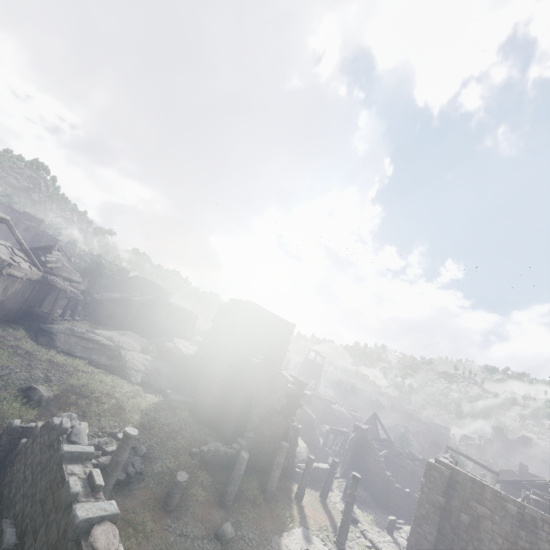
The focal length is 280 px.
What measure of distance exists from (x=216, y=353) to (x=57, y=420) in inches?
647

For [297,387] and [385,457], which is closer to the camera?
[297,387]

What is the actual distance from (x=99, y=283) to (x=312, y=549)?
76.1m

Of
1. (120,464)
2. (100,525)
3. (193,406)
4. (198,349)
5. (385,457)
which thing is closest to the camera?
(100,525)

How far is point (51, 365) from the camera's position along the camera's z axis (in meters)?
17.8

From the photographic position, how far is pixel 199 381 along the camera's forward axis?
25.0 meters

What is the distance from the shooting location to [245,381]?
2264cm

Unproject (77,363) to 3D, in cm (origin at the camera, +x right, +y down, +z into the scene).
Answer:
(-1407, 629, 1962)

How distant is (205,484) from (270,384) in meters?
7.25

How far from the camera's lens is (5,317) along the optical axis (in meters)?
21.2

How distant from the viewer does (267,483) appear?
17281mm

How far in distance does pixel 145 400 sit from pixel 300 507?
1264cm

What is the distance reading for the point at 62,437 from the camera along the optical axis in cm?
800

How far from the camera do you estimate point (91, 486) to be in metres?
6.51

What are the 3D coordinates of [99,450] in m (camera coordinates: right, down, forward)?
(-8.47, 8.47, 13.25)

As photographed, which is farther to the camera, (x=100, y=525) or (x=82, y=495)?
(x=82, y=495)

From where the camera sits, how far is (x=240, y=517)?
14609 mm

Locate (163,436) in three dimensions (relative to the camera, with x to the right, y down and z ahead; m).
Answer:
(-6.86, 9.99, 16.95)

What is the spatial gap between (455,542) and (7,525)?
2078cm

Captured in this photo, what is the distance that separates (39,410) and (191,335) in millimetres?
26619

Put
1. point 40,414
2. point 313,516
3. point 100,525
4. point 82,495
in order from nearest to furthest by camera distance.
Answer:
point 100,525 → point 82,495 → point 40,414 → point 313,516

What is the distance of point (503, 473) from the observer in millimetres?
51531
